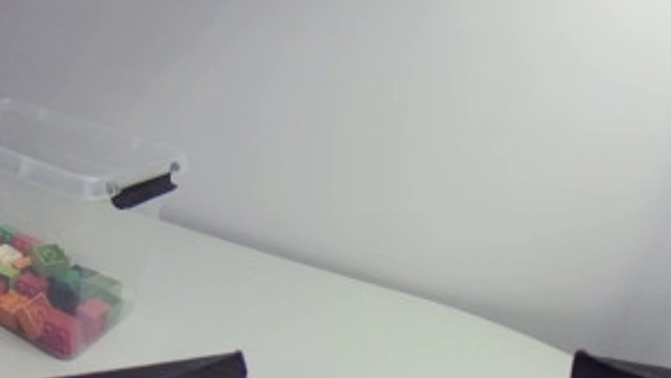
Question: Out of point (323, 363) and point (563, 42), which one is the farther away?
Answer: point (563, 42)

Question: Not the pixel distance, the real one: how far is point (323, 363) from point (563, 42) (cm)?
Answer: 58.4 centimetres

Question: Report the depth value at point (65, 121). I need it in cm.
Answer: 54.8 centimetres

